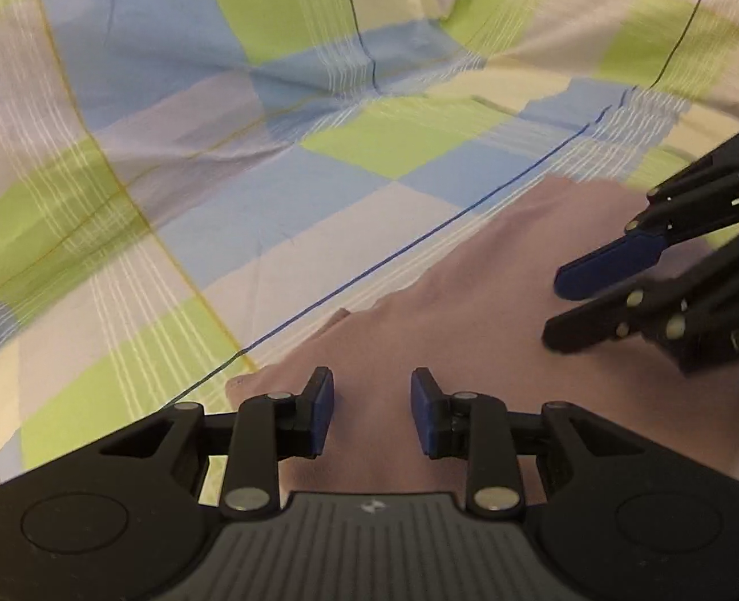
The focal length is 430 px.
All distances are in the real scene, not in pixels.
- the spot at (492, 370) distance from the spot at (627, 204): 15.4 cm
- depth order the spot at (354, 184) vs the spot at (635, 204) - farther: the spot at (354, 184)
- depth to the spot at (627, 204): 23.1 cm
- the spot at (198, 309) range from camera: 25.7 cm
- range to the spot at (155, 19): 27.6 cm
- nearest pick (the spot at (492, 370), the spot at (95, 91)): the spot at (492, 370)
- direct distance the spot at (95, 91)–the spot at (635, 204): 41.6 cm
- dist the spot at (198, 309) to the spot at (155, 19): 26.0 cm
